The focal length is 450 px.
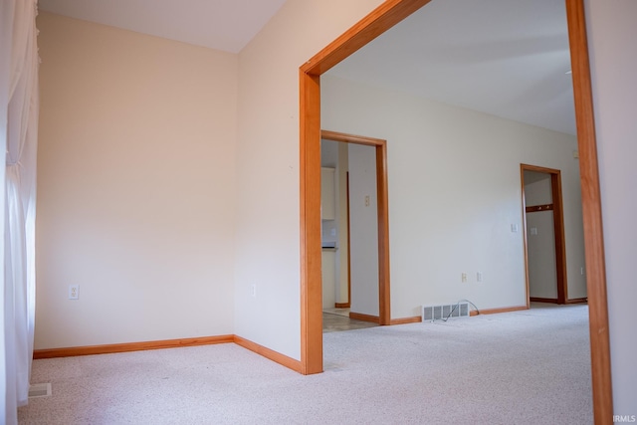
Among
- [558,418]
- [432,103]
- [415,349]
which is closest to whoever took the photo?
[558,418]

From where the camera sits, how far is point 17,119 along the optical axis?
1749mm

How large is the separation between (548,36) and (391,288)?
8.79ft

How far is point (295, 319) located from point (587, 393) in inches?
63.6

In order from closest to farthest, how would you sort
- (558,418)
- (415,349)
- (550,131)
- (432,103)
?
1. (558,418)
2. (415,349)
3. (432,103)
4. (550,131)

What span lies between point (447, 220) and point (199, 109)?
2956mm

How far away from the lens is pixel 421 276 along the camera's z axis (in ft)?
15.8

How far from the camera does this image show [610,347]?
1.23 metres

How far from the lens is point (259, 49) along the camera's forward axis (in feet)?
11.6

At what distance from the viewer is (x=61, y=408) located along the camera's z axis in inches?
80.5

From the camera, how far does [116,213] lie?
3.41 metres

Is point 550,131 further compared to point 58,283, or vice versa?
point 550,131

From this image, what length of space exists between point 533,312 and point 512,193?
4.91ft

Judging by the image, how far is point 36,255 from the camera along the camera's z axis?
3.12m

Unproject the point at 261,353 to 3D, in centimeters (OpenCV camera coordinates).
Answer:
(-41, 101, 318)

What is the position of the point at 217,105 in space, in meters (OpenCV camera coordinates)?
(-0.88, -0.93, 3.87)

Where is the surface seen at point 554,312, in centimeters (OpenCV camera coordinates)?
(289, 122, 545)

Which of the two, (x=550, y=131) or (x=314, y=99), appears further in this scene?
(x=550, y=131)

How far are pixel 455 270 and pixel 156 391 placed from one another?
12.0 ft

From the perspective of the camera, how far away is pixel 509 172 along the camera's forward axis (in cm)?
576

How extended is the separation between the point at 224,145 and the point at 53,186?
1.33m

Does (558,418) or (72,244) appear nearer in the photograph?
(558,418)

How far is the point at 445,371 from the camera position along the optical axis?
2.67 m
